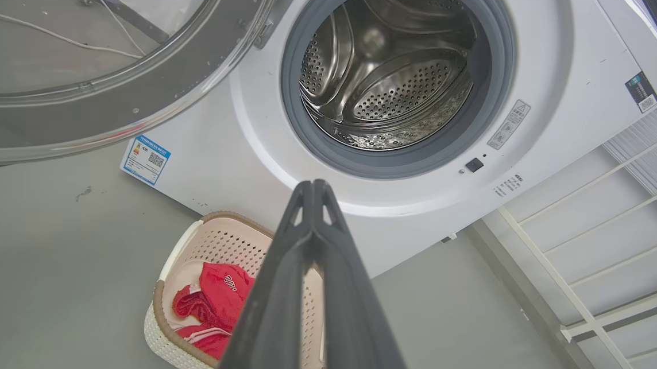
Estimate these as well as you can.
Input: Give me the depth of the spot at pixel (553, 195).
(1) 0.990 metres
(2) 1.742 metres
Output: 2
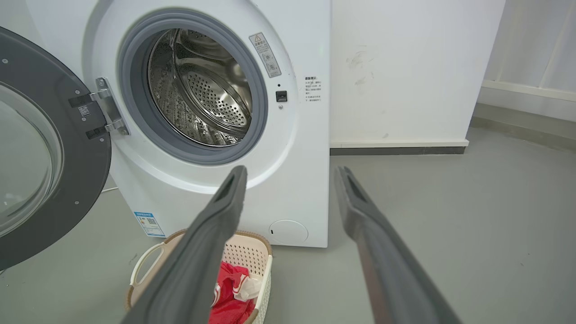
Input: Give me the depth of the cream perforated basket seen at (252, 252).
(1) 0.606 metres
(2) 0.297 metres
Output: 1
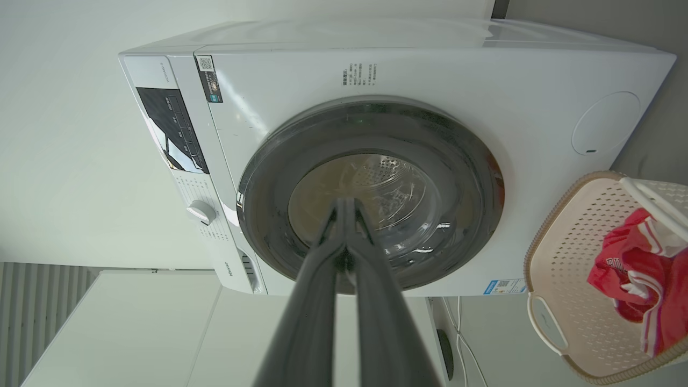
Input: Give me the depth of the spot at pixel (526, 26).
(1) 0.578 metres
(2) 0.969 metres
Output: 1
